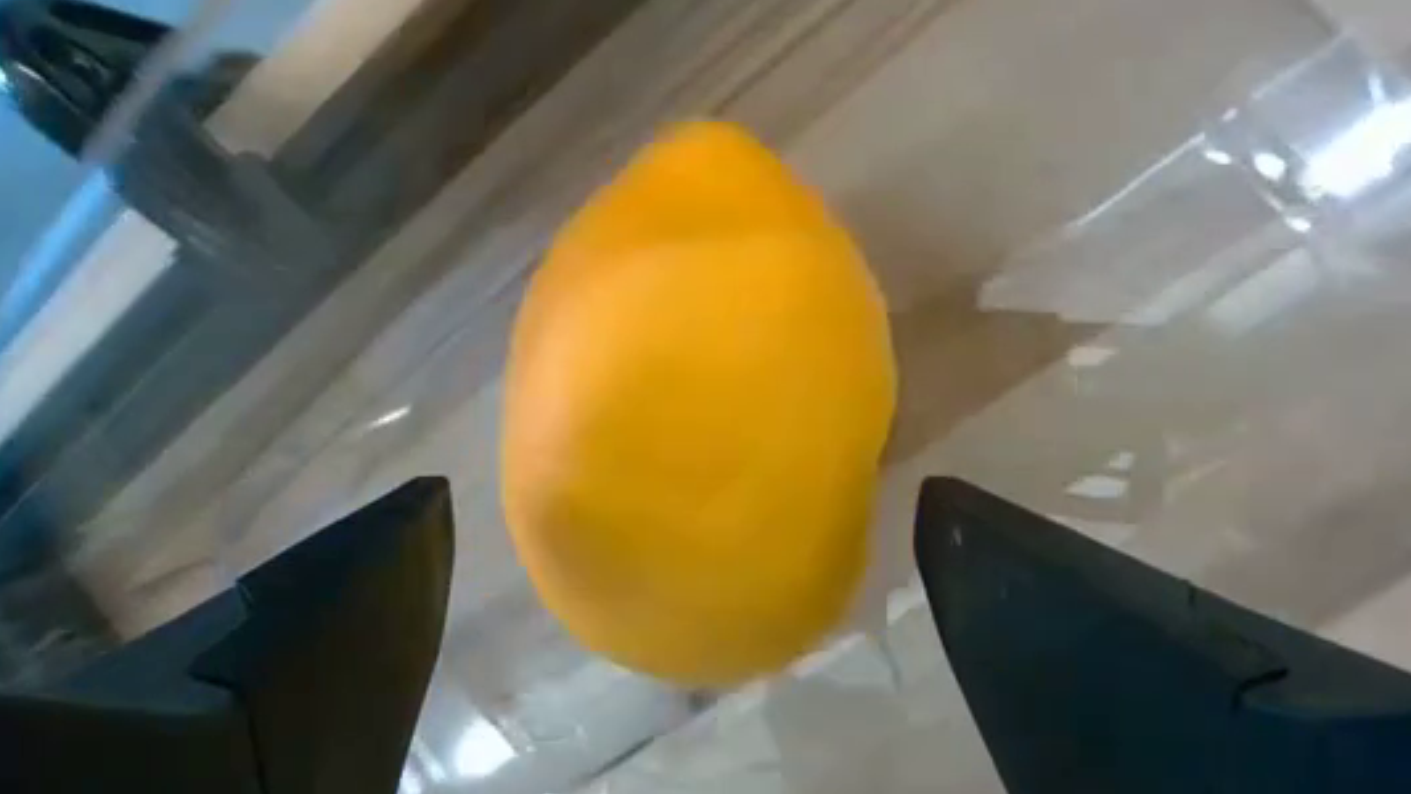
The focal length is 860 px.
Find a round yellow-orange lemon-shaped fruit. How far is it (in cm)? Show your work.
Position in the image: (697, 422)
Edge pixels: (648, 671), (747, 135)
Apparent size = sqrt((747 - 648)**2 + (671 - 135)**2) = 545 px
True size ~ 7.1 cm
Distance = focal length * true size / apparent size = 860 * 7.1 / 545 = 11.2 cm
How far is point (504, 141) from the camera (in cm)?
15.9
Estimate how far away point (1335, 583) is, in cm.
13.6
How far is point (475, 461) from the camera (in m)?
0.171
